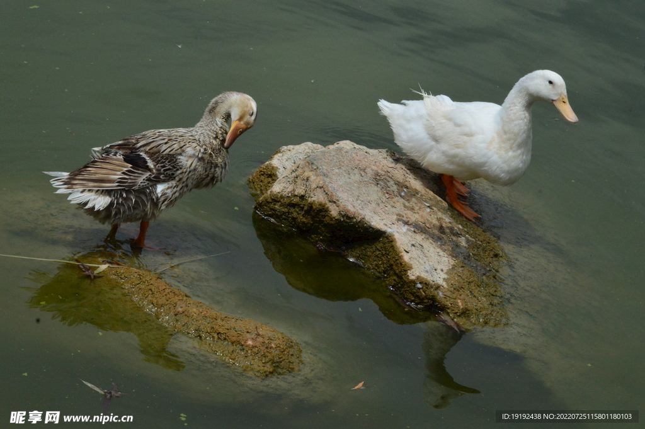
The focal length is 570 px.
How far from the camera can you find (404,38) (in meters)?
9.26

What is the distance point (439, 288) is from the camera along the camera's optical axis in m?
4.61

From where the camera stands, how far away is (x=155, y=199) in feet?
15.1

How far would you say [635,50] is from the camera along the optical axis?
383 inches

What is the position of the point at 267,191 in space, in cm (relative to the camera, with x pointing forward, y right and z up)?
(573, -55, 23)

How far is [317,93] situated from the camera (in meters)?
7.67

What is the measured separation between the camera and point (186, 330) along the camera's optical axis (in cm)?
378

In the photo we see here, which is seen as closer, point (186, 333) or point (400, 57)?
point (186, 333)

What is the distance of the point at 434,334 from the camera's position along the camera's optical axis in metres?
4.47

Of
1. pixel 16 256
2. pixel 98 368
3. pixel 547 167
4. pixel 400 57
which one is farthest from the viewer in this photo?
pixel 400 57

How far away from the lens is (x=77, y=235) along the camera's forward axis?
4613mm

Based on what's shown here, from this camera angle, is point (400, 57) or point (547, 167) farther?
point (400, 57)

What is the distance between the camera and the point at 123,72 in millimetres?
7020

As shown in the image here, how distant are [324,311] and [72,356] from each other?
1.89 m

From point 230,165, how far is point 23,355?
3.26 metres

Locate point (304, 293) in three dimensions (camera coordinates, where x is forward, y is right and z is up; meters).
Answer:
(4.73, -0.15, -0.66)

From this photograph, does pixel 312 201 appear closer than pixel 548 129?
Yes

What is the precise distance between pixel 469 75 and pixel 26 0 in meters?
6.40

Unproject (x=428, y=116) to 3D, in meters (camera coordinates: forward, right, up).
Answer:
(5.78, 1.07, 0.99)

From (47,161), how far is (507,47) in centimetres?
726

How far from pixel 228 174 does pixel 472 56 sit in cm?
500

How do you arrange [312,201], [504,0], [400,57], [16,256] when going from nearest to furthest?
1. [16,256]
2. [312,201]
3. [400,57]
4. [504,0]

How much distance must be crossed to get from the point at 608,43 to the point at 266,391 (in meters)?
9.13
